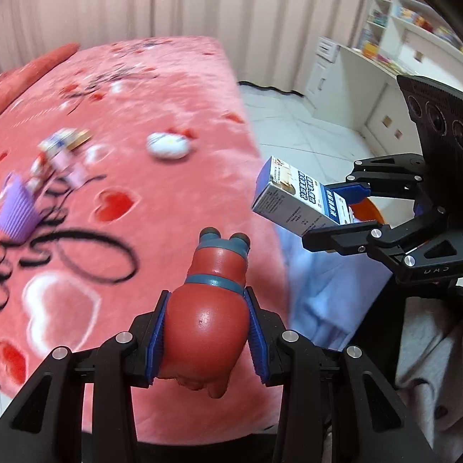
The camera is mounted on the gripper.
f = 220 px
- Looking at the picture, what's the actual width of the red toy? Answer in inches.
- A gripper closing on the red toy needs an opening of about 1.5 inches.
